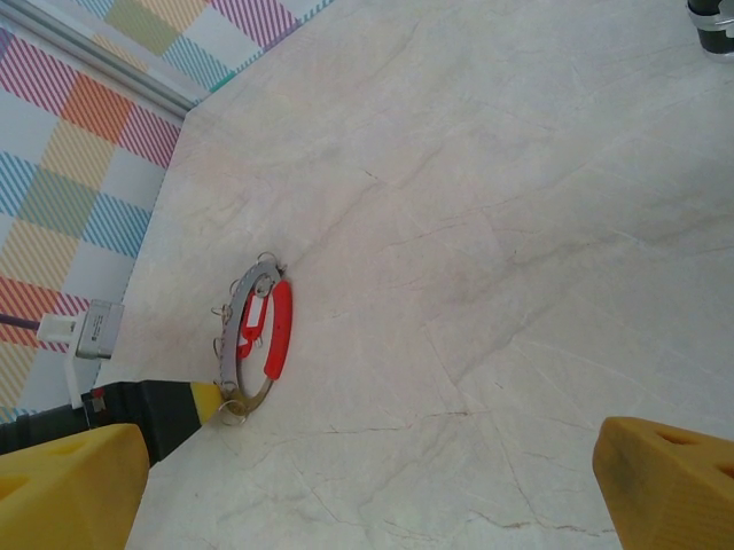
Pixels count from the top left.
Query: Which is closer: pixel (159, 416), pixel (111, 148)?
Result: pixel (159, 416)
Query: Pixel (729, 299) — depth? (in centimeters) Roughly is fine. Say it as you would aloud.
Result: seventeen centimetres
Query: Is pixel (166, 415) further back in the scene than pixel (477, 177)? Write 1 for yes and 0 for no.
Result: 1
